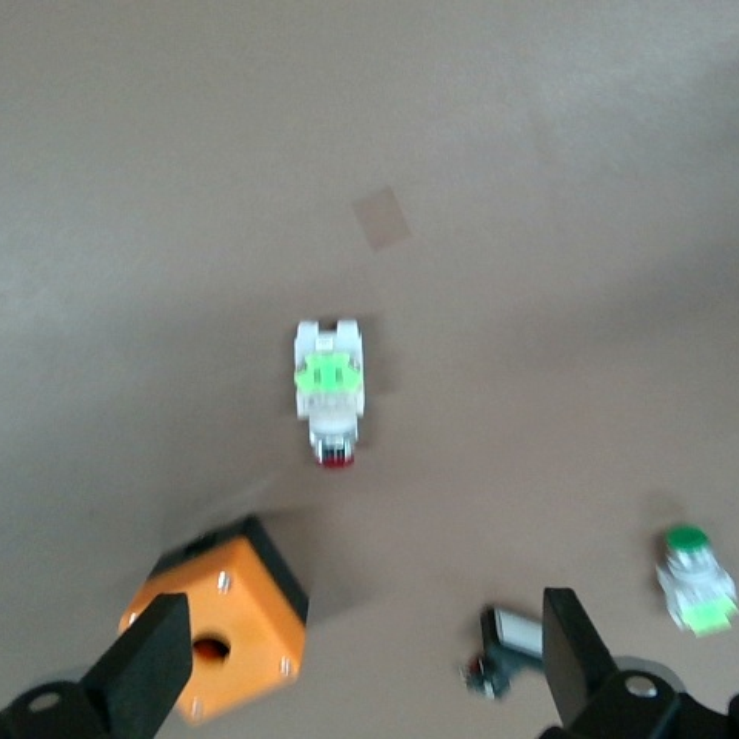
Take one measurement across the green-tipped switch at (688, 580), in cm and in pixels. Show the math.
Real size: about 4.2 cm
Opposite edges: (662, 590), (724, 568)
Apparent size = sqrt((724 - 662)^2 + (590 - 568)^2) = 66 px
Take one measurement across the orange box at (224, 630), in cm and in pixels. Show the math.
Real size: about 9.8 cm
Opposite edges: (174, 552), (264, 692)
Apparent size = sqrt((264 - 174)^2 + (692 - 552)^2) = 166 px
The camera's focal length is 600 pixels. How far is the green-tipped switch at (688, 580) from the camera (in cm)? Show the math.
Depth = focal length * real size / apparent size = 600 * 4.2 / 66 = 38.2 cm
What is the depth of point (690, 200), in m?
0.339
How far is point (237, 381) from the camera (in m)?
0.351
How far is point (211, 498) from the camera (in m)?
0.370
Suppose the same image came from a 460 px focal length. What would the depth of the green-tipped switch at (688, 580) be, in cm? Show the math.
Depth = focal length * real size / apparent size = 460 * 4.2 / 66 = 29.3 cm
